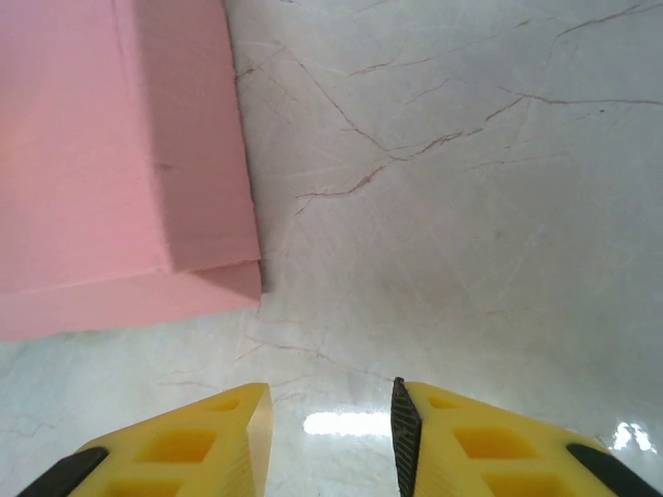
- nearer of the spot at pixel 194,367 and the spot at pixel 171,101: the spot at pixel 171,101
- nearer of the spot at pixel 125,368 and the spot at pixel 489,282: the spot at pixel 489,282
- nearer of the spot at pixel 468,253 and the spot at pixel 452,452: the spot at pixel 452,452
